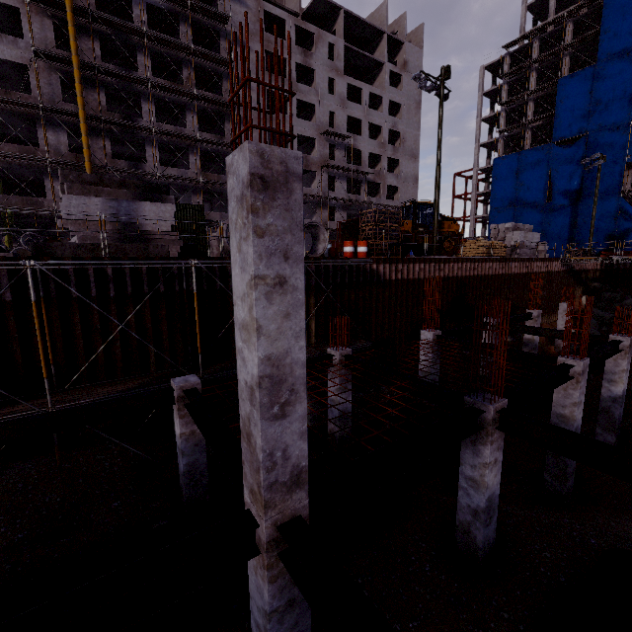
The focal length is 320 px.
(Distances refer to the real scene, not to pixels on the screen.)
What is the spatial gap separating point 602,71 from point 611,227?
19.2 meters

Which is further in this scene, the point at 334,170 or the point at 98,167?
the point at 334,170

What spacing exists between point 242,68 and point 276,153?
841mm

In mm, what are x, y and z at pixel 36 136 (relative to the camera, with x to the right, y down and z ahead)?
(-27132, -17370, 30625)

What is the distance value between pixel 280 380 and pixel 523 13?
75161 millimetres

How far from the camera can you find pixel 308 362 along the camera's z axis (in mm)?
10141

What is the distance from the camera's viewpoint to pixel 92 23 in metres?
27.0

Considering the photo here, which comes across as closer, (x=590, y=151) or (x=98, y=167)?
(x=98, y=167)

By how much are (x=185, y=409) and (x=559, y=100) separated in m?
59.5

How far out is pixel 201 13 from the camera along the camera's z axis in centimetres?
3128

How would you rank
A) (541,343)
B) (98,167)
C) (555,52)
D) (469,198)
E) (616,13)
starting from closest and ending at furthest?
(541,343) → (98,167) → (616,13) → (555,52) → (469,198)

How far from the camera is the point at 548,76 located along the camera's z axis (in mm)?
48250

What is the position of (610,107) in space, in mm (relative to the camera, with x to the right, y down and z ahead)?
(36205, -25653, 38812)

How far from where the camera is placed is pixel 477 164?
5466cm

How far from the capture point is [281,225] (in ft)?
10.6

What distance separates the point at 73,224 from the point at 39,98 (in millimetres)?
23719

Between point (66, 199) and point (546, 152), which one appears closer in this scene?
point (66, 199)

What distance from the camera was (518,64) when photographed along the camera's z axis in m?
51.6

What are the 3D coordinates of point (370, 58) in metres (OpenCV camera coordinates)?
(7.74, -36.33, 44.62)

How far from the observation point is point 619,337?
478 inches

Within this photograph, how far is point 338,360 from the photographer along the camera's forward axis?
412 inches

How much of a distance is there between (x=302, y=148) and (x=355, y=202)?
1055 cm

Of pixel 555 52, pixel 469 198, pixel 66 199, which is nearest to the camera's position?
pixel 66 199
